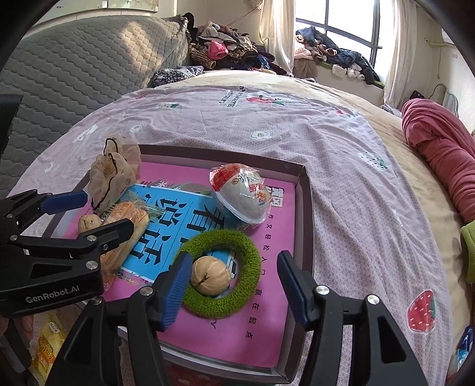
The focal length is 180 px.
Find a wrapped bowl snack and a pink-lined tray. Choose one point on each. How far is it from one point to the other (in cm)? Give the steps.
Wrapped bowl snack: pixel (241, 194), depth ≈ 16.2 cm
Pink-lined tray: pixel (307, 214), depth ≈ 17.5 cm
Offset across the image ≈ 7.0 cm
Depth offset = 17.5 - 16.2 = 1.3 cm
Straight-line distance = sqrt(offset across the image^2 + depth offset^2) = sqrt(7.0^2 + 1.3^2) = 7.1 cm
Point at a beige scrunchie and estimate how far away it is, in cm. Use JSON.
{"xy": [114, 175], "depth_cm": 18.7}
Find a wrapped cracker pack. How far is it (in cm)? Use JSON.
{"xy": [137, 221], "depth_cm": 16.8}
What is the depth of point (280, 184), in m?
0.23
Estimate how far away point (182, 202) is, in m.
0.21
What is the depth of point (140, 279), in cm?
14.6
